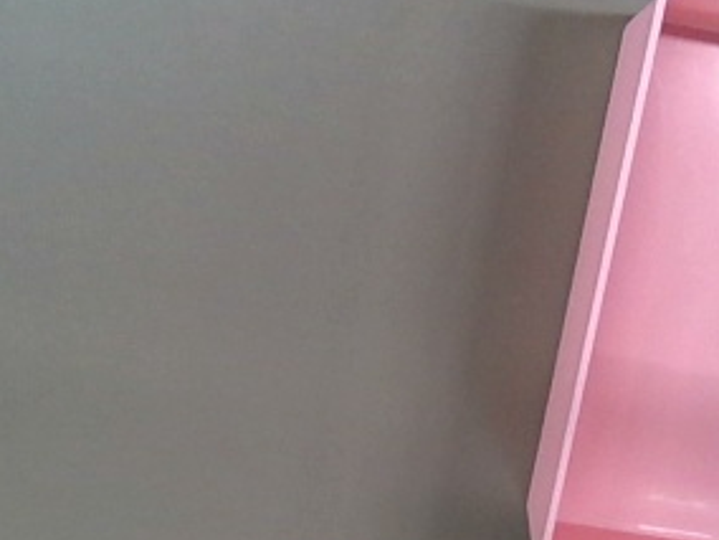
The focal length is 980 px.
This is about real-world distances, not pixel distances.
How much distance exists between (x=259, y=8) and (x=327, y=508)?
295 mm

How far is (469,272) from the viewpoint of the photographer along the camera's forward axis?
0.57 meters

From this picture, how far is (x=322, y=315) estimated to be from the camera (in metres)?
0.58

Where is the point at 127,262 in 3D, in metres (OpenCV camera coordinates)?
(-0.134, -0.004, 0.573)

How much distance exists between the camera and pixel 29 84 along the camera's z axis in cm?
55.8

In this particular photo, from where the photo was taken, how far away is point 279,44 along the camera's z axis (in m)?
0.55

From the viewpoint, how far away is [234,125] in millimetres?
559

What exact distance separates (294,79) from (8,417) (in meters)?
0.26

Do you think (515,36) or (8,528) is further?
(8,528)

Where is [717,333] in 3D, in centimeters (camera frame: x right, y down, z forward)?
(21.1, 3.7, 56.8)

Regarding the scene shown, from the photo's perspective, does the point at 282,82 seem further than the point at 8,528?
No

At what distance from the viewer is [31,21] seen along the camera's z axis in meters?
0.55

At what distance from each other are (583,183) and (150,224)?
248 millimetres

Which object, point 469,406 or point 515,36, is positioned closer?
point 515,36

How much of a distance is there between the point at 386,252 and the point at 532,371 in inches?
4.43

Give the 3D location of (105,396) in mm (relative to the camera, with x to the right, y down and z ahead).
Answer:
(-152, 76, 588)

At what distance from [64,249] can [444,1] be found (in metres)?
0.26

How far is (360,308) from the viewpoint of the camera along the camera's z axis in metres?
0.57

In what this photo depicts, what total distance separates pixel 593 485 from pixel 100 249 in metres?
0.33

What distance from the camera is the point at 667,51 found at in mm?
543

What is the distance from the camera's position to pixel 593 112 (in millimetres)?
552
